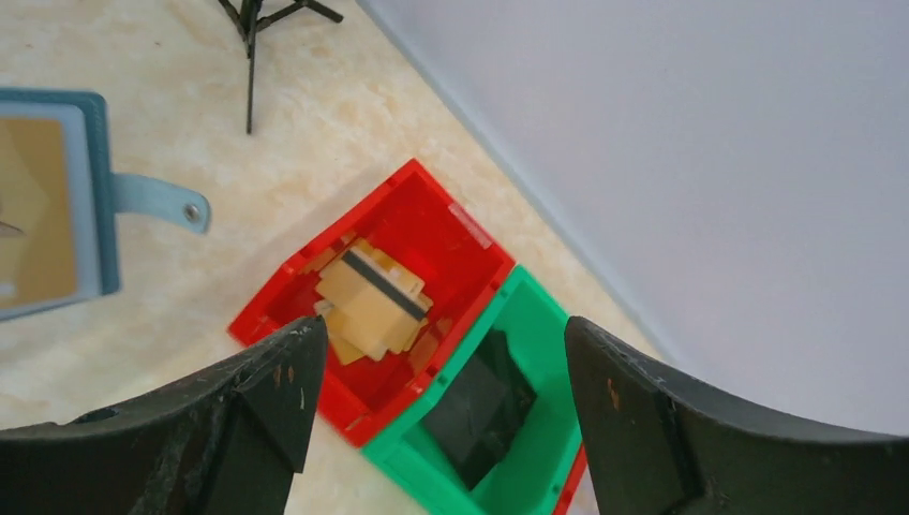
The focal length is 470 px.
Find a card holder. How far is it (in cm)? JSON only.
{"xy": [91, 193], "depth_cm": 21.0}
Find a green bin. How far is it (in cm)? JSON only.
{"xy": [537, 462], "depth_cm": 35.2}
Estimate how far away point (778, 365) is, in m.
0.493
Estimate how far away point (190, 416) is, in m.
0.073
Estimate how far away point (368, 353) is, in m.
0.365
